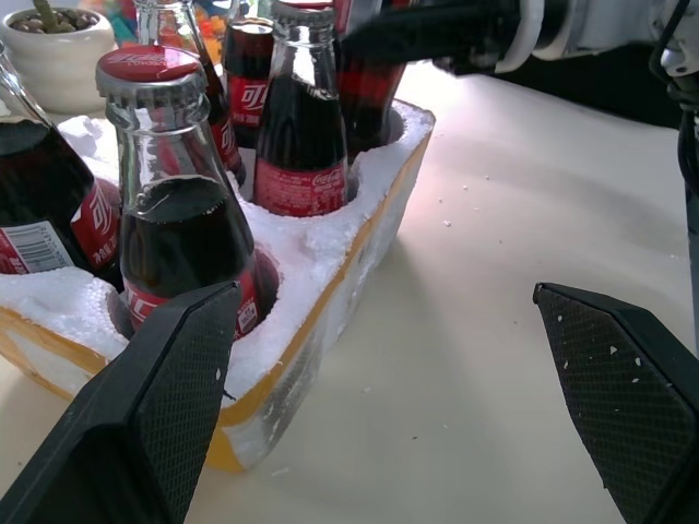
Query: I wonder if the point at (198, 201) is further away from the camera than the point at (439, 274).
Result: no
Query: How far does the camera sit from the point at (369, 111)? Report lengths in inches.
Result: 10.1 inches from the camera.
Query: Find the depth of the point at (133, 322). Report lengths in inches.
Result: 6.2 inches or so.
